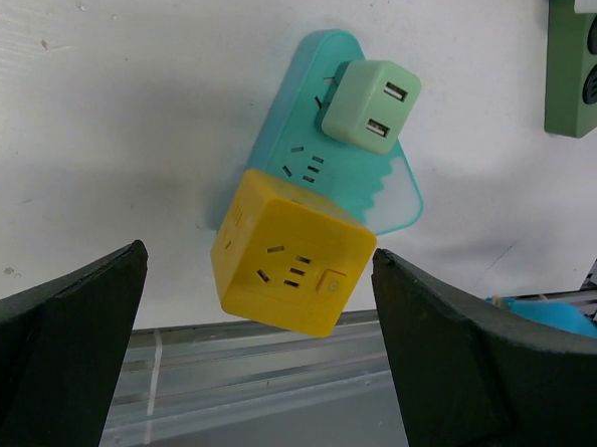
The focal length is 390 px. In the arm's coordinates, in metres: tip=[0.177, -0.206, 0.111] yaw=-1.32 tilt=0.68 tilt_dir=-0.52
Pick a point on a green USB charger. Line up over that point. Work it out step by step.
Green USB charger: at (368, 105)
Spot straight below the gripper: (180, 176)
Offset right in the picture: about 0.068 m
Offset up in the picture: about 0.048 m
Picture right, in the arm's axes = (cos(yaw), sin(yaw)) = (cos(-1.32), sin(-1.32)) = (0.248, -0.969)
Picture up, in the arm's axes = (-sin(yaw), cos(yaw)) = (0.969, 0.248)
Move = offset right * picture right + offset up * picture up = 0.068 * (0.248, -0.969) + 0.048 * (0.969, 0.248) = (0.063, -0.054) m
New position = tip + move = (0.177, -0.206) + (0.063, -0.054) = (0.240, -0.260) m
Length of the move = sqrt(0.063^2 + (-0.054)^2) = 0.083 m
Lined up before moving (within 0.02 m)? 0.083 >= 0.02, so no
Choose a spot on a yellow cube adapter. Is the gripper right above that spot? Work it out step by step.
Yellow cube adapter: at (290, 256)
Spot straight below the gripper: (180, 176)
Offset right in the picture: about 0.023 m
Offset up in the picture: about -0.015 m
Picture right, in the arm's axes = (cos(yaw), sin(yaw)) = (cos(-1.32), sin(-1.32)) = (0.248, -0.969)
Picture up, in the arm's axes = (-sin(yaw), cos(yaw)) = (0.969, 0.248)
Move = offset right * picture right + offset up * picture up = 0.023 * (0.248, -0.969) + (-0.015) * (0.969, 0.248) = (-0.009, -0.026) m
New position = tip + move = (0.177, -0.206) + (-0.009, -0.026) = (0.168, -0.232) m
Length of the move = sqrt((-0.009)^2 + (-0.026)^2) = 0.028 m
Lined up (within 0.02 m)? 0.028 >= 0.02, so no
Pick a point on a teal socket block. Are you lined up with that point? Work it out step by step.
Teal socket block: at (301, 96)
Spot straight below the gripper: (180, 176)
Offset right in the picture: about 0.060 m
Offset up in the picture: about 0.046 m
Picture right, in the arm's axes = (cos(yaw), sin(yaw)) = (cos(-1.32), sin(-1.32)) = (0.248, -0.969)
Picture up, in the arm's axes = (-sin(yaw), cos(yaw)) = (0.969, 0.248)
Move = offset right * picture right + offset up * picture up = 0.060 * (0.248, -0.969) + 0.046 * (0.969, 0.248) = (0.059, -0.047) m
New position = tip + move = (0.177, -0.206) + (0.059, -0.047) = (0.236, -0.253) m
Length of the move = sqrt(0.059^2 + (-0.047)^2) = 0.075 m
Lined up (within 0.02 m)? 0.075 >= 0.02, so no
